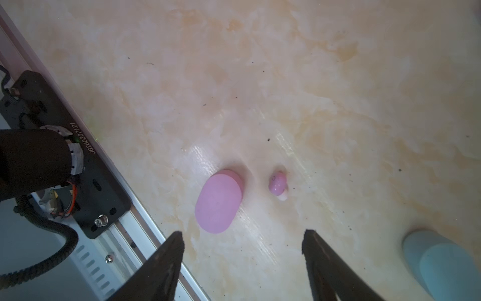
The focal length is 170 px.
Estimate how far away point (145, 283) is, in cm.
6.4
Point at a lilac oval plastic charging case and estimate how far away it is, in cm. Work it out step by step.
Location: (218, 202)
Endpoints: (200, 192), (238, 209)
Size in pixels = √((238 − 200)² + (209 − 192)²) = 42 px
Physical size ≈ 4.1 cm
Depth = focal length × physical size ÷ size in pixels = 170 × 4.1 ÷ 42 = 16.6 cm
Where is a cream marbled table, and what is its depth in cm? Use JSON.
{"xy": [286, 78], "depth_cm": 17.1}
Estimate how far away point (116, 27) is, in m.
0.191
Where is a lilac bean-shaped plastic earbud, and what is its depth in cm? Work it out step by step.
Location: (277, 185)
Endpoints: (268, 186), (286, 185)
Size in pixels = √((286 − 268)² + (186 − 185)²) = 18 px
Physical size ≈ 1.8 cm
Depth = focal length × physical size ÷ size in pixels = 170 × 1.8 ÷ 18 = 17.0 cm
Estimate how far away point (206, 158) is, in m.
0.189
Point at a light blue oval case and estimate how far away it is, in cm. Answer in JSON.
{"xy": [440, 262], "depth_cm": 14.4}
